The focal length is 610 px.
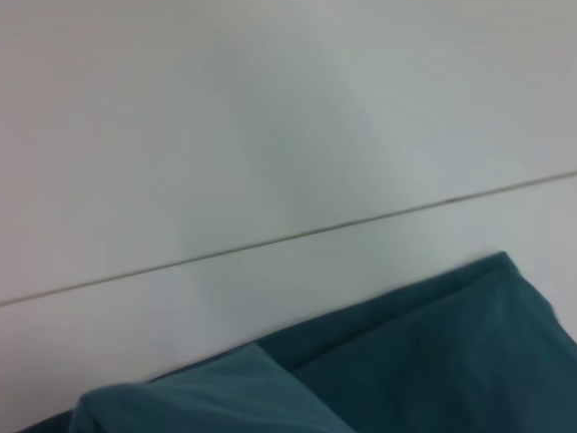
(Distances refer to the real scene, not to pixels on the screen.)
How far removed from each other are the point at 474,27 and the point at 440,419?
0.45 metres

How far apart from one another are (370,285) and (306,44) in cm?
26.2

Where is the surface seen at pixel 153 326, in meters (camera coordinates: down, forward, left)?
(0.071, 0.392, 0.087)

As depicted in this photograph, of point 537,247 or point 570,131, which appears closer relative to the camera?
point 537,247

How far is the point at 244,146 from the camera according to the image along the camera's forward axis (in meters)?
0.50

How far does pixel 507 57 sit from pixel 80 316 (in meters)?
0.52

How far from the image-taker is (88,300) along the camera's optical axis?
0.39 meters

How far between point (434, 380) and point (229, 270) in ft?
0.52

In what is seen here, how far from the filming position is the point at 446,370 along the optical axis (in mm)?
426

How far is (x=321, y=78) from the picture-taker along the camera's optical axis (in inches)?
22.52

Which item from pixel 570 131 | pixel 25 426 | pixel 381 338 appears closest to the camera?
pixel 25 426

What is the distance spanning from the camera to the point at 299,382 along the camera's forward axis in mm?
380

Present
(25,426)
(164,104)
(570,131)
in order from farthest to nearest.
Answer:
1. (570,131)
2. (164,104)
3. (25,426)

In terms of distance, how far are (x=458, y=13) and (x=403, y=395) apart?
461 mm

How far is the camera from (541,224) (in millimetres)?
536

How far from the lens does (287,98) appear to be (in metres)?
0.55

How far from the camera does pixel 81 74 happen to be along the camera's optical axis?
19.62 inches

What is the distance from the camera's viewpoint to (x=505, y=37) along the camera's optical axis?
2.264 feet

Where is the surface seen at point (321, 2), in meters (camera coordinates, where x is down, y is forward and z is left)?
(-0.221, 0.639, -0.033)

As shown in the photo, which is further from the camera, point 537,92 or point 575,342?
point 537,92

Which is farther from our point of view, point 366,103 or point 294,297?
point 366,103

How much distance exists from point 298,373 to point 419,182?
0.21 metres

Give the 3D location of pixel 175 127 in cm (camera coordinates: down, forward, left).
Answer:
(-7.2, 49.2, 9.1)
